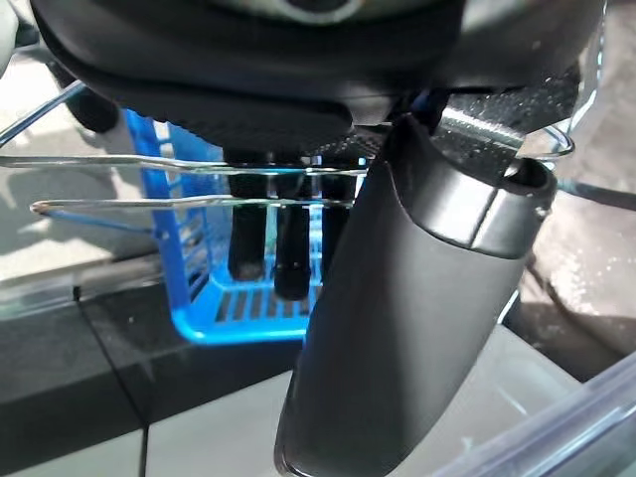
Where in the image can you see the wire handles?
(130,164)

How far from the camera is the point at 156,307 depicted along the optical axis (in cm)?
56.4

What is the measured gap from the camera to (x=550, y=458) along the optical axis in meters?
0.285

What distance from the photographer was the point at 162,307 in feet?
1.863
